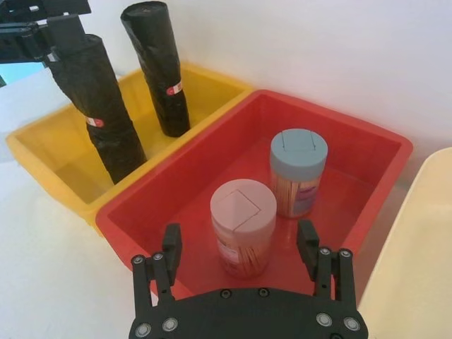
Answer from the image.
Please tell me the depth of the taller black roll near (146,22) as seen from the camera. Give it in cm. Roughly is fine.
about 28 cm
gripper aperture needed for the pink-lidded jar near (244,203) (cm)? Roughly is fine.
about 4 cm
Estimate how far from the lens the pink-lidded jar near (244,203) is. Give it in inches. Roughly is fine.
about 8 in
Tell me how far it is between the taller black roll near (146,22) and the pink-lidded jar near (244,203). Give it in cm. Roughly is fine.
about 21 cm
